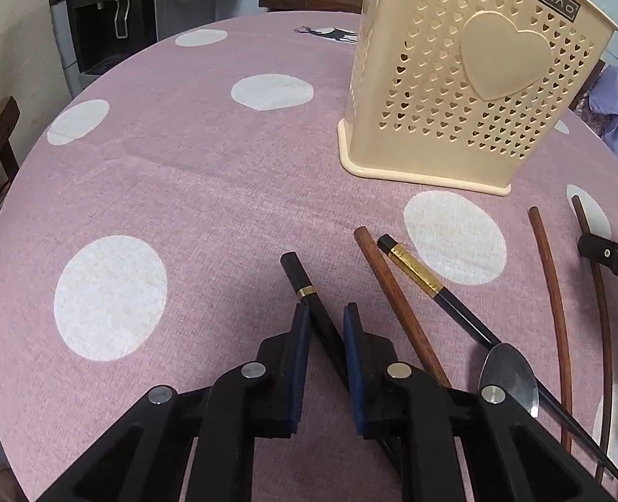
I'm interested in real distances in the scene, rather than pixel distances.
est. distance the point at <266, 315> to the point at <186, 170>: 10.4 cm.
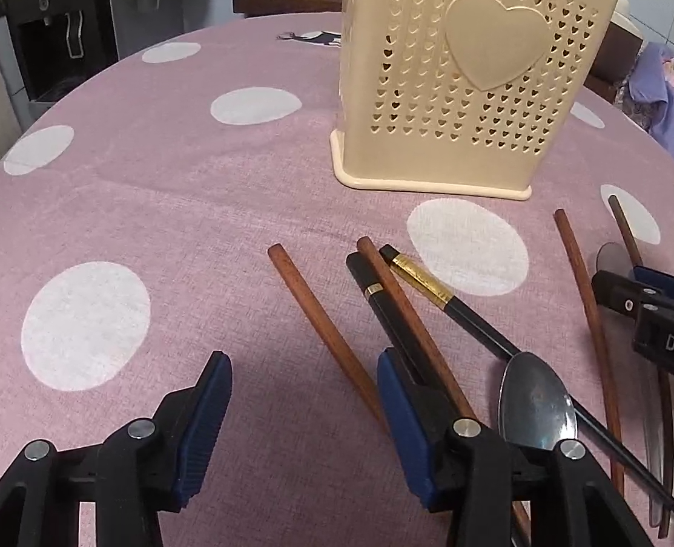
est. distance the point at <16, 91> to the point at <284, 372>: 96.0 cm.
